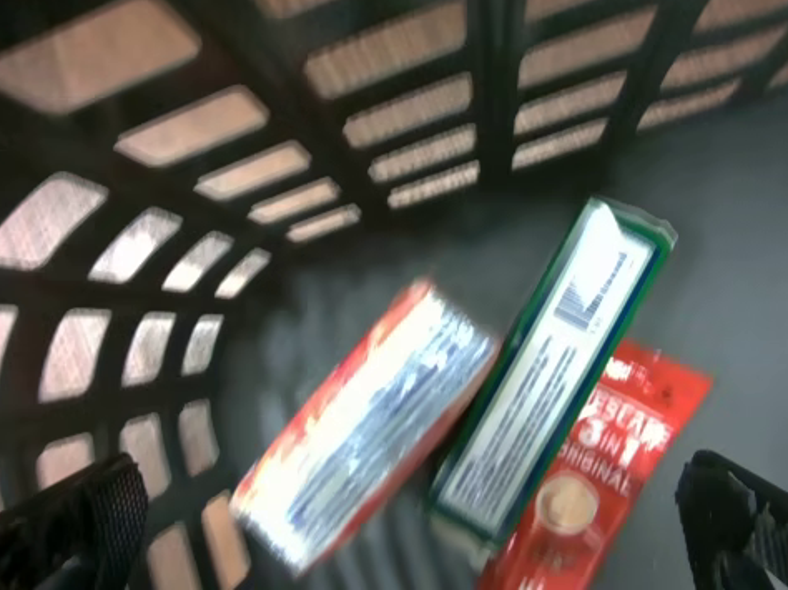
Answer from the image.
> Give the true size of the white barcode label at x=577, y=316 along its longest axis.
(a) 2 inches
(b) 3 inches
(b)
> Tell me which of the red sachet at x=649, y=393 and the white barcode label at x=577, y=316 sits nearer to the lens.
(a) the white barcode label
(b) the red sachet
(a)
